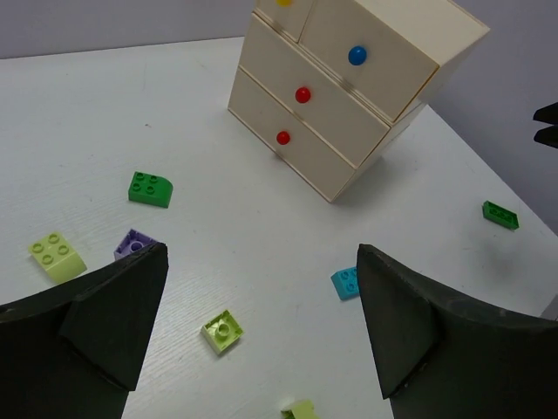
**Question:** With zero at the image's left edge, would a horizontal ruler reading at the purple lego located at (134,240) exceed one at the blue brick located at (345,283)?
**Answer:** no

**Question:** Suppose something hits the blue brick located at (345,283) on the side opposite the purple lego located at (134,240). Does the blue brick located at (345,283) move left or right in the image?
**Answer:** left

